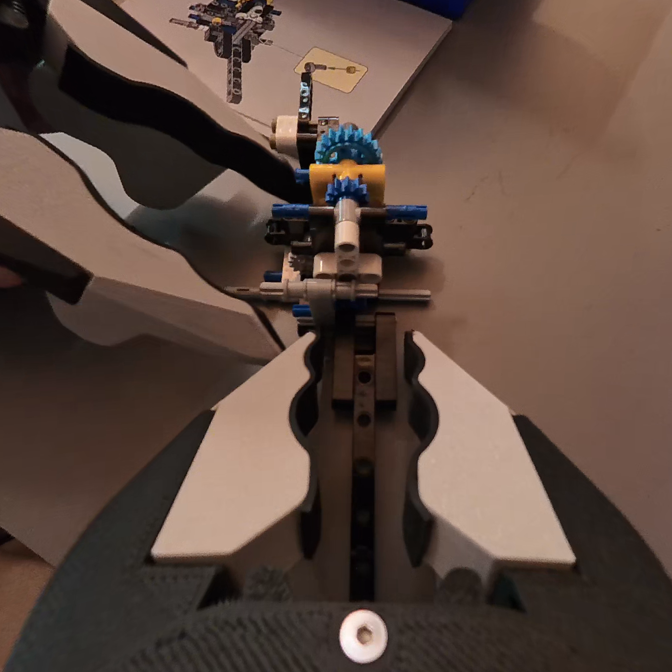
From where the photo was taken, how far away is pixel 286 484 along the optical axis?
2.90 inches

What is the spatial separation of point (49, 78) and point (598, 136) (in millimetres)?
237

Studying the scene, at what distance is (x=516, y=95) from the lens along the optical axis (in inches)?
8.49

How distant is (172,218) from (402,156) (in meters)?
0.116

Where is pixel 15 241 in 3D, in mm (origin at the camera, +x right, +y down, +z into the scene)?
(-71, -20, 96)

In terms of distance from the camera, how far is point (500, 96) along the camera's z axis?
0.709ft

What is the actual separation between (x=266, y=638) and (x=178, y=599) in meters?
0.017

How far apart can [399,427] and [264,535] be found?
3.66 inches

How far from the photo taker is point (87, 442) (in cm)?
15.5

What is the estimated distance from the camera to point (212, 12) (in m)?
0.247

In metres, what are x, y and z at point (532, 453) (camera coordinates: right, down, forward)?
(0.042, 0.025, 0.077)

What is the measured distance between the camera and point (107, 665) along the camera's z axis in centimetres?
4.9

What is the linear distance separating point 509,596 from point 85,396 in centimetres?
16.6

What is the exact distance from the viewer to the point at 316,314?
0.146 meters

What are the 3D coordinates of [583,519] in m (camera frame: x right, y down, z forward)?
(0.044, 0.033, 0.063)

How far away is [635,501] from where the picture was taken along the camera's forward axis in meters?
0.131

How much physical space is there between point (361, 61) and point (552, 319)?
0.174 m

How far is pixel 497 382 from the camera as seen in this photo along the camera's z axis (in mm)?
153
